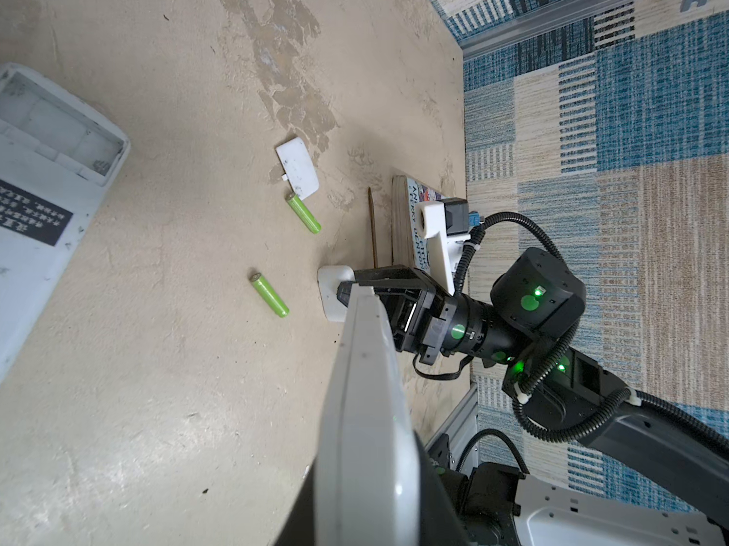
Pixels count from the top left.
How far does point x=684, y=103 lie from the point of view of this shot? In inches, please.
21.1 in
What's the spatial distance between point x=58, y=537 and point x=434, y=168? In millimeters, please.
574 mm
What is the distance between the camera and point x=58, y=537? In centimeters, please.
17.5 cm
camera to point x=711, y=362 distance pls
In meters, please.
0.544 m
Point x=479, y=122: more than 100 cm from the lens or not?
no
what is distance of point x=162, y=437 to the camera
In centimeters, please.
21.4 cm
